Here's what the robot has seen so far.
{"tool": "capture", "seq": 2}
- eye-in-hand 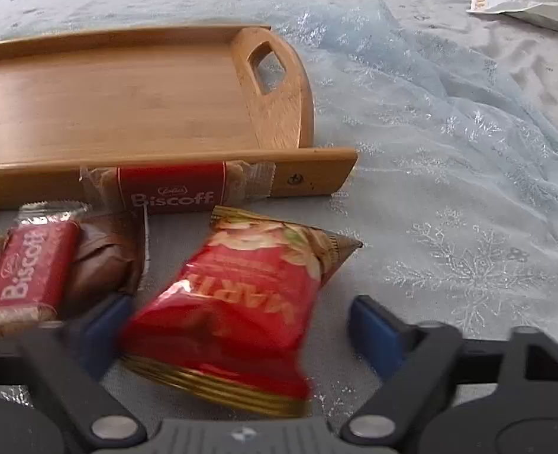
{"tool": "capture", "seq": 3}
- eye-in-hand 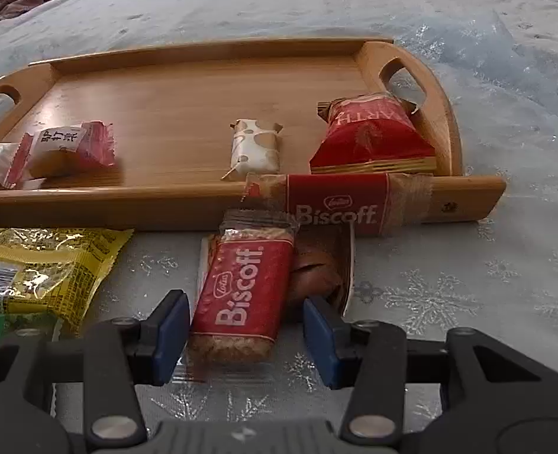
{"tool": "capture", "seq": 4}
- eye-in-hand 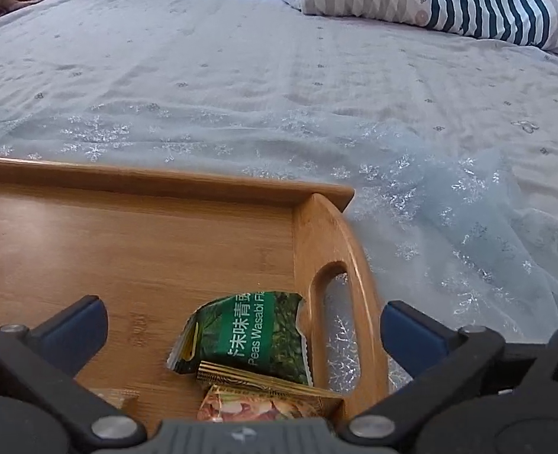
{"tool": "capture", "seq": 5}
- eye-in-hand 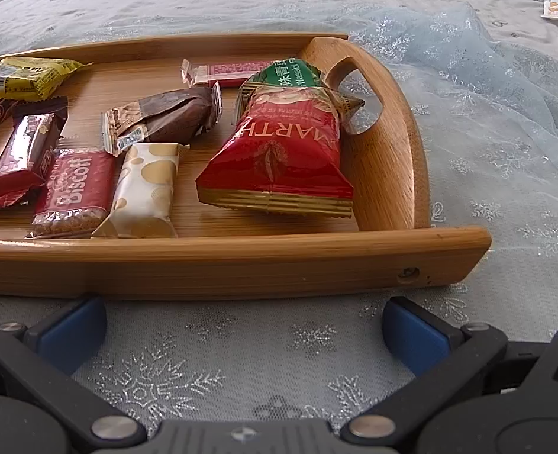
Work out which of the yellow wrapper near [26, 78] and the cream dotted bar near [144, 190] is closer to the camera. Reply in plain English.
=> Of the cream dotted bar near [144, 190] and the yellow wrapper near [26, 78], the one nearer the lens is the cream dotted bar.
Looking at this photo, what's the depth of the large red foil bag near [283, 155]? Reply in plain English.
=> The distance from the camera to the large red foil bag near [283, 155] is 16.9 cm.
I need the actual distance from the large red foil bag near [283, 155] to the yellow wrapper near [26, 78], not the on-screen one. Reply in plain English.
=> The straight-line distance between the large red foil bag near [283, 155] and the yellow wrapper near [26, 78] is 21.1 cm.
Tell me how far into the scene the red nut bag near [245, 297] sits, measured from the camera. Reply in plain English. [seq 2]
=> The z-distance from the camera to the red nut bag near [245, 297] is 12.0 cm.
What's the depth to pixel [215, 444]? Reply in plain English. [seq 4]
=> The camera sees pixel [215, 444] at a depth of 5.5 cm.
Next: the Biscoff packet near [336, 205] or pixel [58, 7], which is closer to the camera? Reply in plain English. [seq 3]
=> Of pixel [58, 7] and the Biscoff packet near [336, 205], the one nearer the lens is the Biscoff packet near [336, 205].
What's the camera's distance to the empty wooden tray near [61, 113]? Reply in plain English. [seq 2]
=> Along the camera's viewing axis, the empty wooden tray near [61, 113] is 26.7 cm out.
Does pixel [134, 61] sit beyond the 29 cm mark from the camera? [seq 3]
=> yes
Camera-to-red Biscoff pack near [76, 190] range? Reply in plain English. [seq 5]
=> Along the camera's viewing axis, the red Biscoff pack near [76, 190] is 18.1 cm out.
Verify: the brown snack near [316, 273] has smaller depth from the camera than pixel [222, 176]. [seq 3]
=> yes
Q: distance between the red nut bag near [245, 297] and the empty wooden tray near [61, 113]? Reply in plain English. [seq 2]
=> Taking depth into account, the red nut bag near [245, 297] and the empty wooden tray near [61, 113] are 22.3 cm apart.
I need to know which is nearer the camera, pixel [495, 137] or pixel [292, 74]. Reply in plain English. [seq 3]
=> Comparing pixel [495, 137] and pixel [292, 74], the smaller distance from the camera belongs to pixel [495, 137].
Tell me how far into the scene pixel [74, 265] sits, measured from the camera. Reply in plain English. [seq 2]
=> Pixel [74, 265] sits 15.5 cm from the camera.
